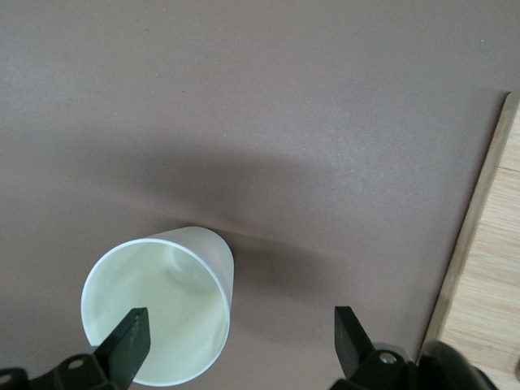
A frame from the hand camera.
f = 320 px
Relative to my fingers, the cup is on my left.
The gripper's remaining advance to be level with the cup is three inches.
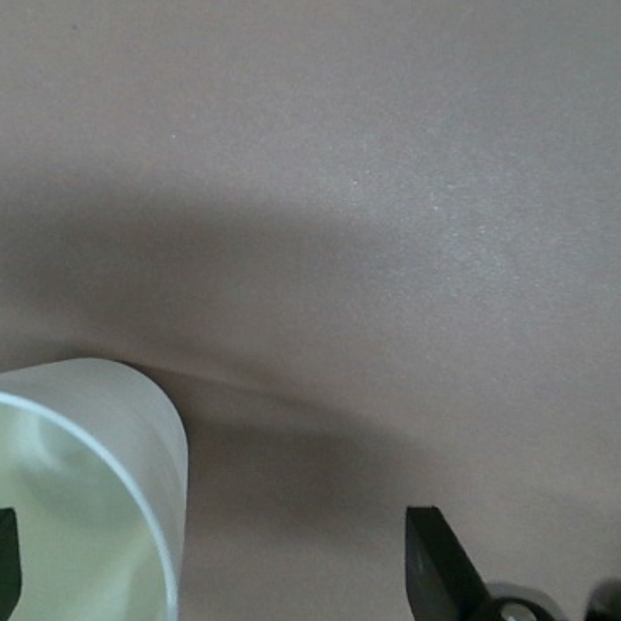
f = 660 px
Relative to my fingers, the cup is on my left.
